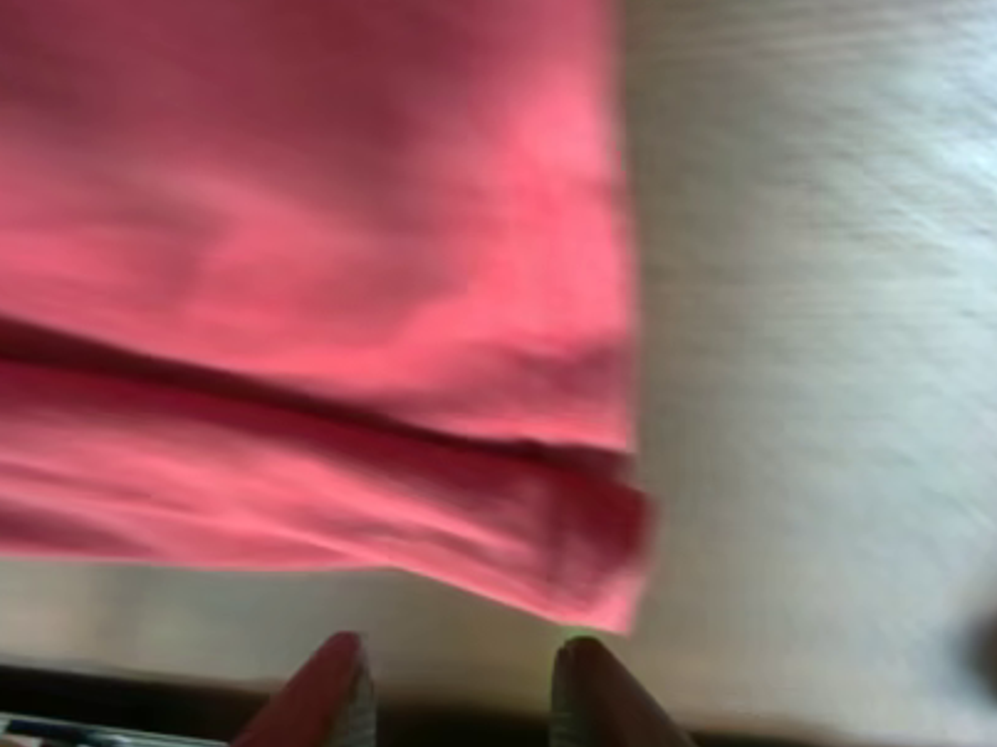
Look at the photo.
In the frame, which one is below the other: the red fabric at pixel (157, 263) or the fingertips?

The fingertips.

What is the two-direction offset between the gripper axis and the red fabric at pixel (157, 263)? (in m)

Left: 0.042 meters, then up: 0.040 meters.

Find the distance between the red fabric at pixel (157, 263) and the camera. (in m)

0.111 meters.

